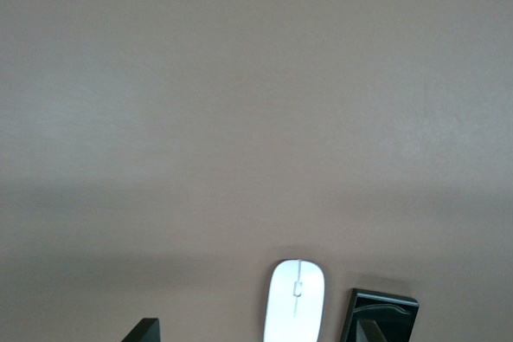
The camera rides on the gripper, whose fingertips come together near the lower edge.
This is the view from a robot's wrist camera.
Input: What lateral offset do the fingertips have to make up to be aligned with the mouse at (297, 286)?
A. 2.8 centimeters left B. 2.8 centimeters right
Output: B.
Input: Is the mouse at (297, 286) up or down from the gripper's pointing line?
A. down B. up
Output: A.
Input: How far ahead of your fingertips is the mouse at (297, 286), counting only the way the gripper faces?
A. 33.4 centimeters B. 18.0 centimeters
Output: B.
